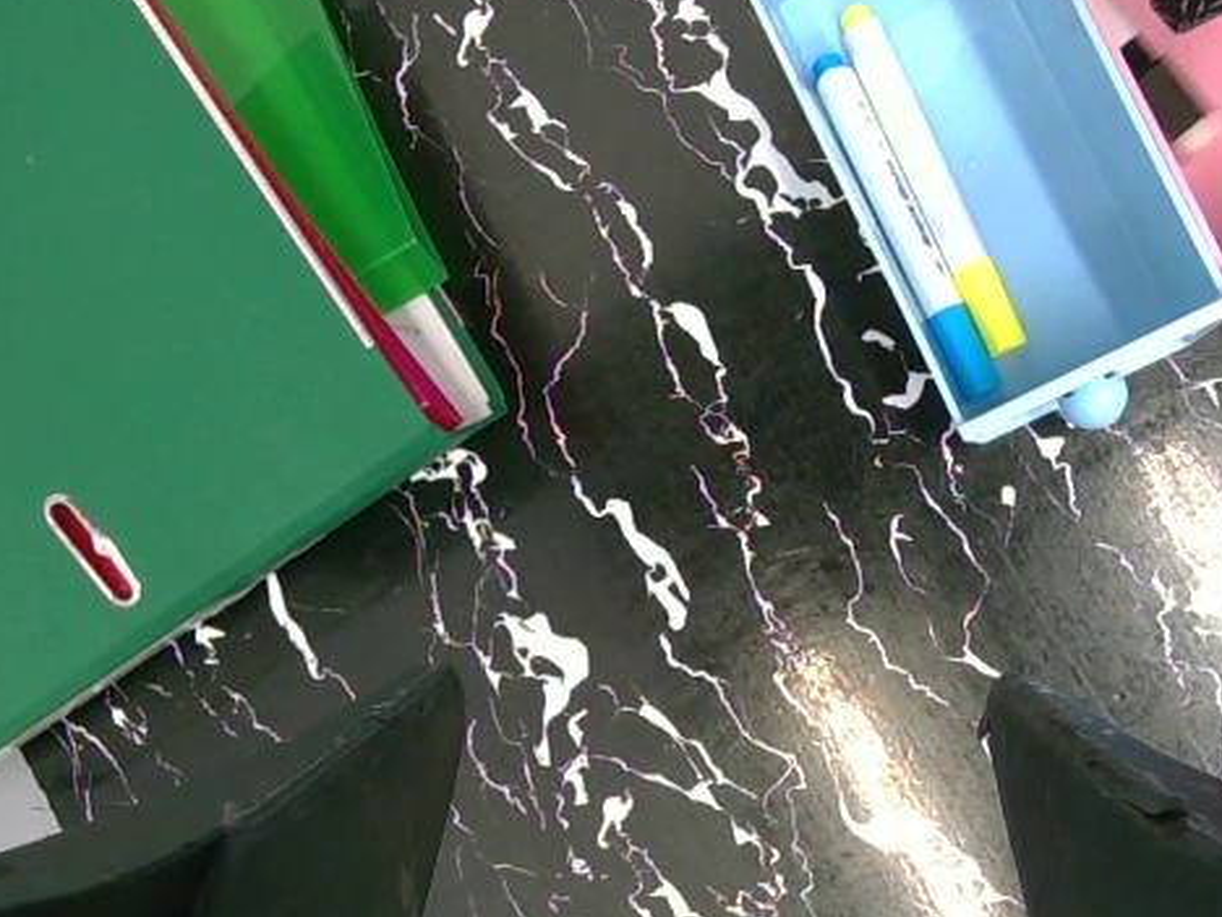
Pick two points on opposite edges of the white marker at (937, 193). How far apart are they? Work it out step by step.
Actual size ~ 12.3 cm
Edges: (850, 8), (1010, 349)
Size in the image = sqrt((1010 - 850)**2 + (349 - 8)**2) = 377 px
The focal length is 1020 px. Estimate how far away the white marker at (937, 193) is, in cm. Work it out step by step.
Distance from the camera = focal length * actual size / size in the image = 1020 * 12.3 / 377 = 33.3 cm
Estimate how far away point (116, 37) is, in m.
0.29
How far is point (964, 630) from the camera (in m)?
0.35
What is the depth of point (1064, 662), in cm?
34.0
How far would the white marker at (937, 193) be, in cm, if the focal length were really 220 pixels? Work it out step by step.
Distance from the camera = focal length * actual size / size in the image = 220 * 12.3 / 377 = 7.2 cm
